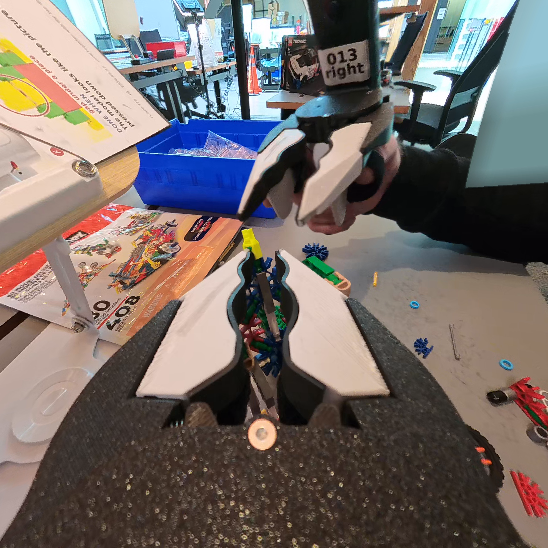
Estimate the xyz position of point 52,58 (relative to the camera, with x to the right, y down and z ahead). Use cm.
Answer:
(-16.2, -15.7, 17.6)

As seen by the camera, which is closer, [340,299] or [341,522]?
[341,522]

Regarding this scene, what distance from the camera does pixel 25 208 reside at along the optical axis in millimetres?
116

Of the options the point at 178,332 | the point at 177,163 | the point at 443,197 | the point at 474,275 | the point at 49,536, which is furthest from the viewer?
the point at 177,163

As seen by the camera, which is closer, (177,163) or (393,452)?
(393,452)

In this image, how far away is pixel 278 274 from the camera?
13.0cm

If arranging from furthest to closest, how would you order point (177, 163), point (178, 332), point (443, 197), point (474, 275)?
point (177, 163), point (474, 275), point (443, 197), point (178, 332)

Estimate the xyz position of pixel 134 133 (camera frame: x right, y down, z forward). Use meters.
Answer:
(-0.116, -0.116, 0.201)

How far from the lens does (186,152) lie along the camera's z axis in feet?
1.55

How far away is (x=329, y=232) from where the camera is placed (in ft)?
0.88

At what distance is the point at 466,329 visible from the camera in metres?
0.26

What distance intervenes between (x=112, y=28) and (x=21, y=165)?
8.568ft

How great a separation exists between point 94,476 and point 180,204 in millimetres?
464

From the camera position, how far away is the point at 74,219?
151 millimetres

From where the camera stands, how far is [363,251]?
1.186 feet

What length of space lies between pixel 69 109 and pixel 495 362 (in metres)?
0.41

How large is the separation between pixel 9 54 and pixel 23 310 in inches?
10.24

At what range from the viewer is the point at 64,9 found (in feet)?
13.30

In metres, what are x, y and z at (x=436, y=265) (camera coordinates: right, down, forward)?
(0.219, -0.012, 0.338)

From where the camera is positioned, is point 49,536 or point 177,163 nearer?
point 49,536

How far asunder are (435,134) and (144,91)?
289.2 cm

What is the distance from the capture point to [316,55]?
135.9cm

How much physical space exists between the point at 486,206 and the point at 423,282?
0.10 metres
